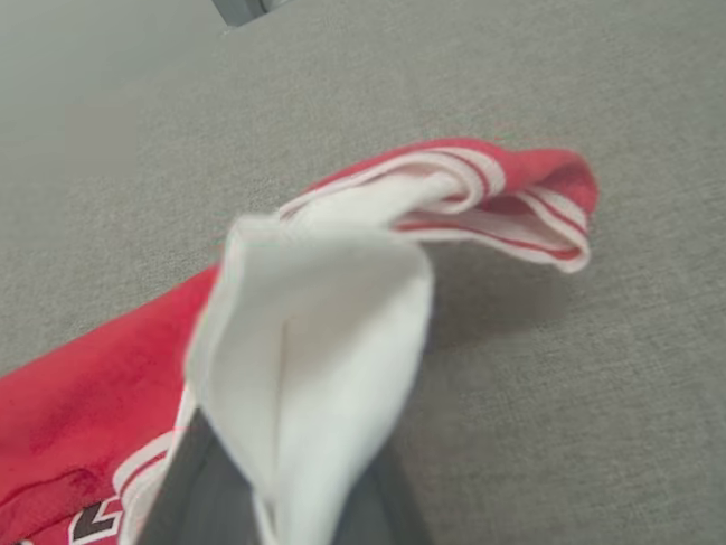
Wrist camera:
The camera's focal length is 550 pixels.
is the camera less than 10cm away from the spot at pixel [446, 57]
no
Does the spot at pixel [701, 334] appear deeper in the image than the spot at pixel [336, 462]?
yes
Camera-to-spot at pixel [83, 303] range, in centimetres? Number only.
22.5
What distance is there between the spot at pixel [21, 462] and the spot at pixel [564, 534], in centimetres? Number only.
16.8
